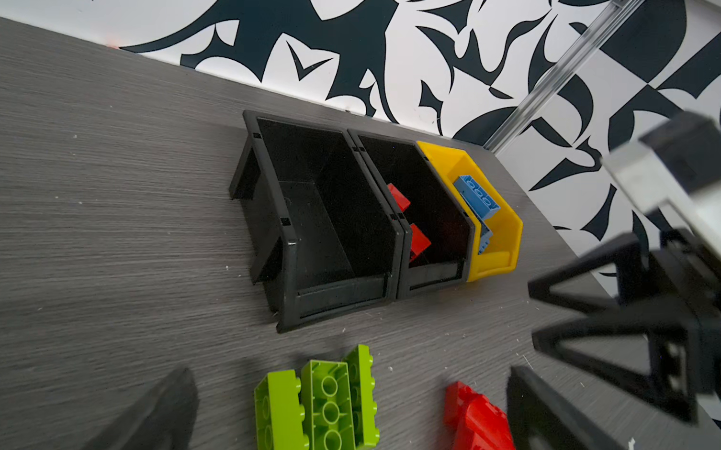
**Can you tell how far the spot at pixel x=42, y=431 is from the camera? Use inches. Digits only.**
6.5

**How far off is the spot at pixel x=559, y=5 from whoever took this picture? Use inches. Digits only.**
27.1

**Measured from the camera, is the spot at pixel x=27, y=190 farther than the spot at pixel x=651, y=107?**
No

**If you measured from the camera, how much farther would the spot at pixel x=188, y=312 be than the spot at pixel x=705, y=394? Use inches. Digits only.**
2.4

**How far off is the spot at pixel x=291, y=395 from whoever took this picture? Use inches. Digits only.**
8.4

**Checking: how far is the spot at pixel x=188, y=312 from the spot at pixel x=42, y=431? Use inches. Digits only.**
3.6

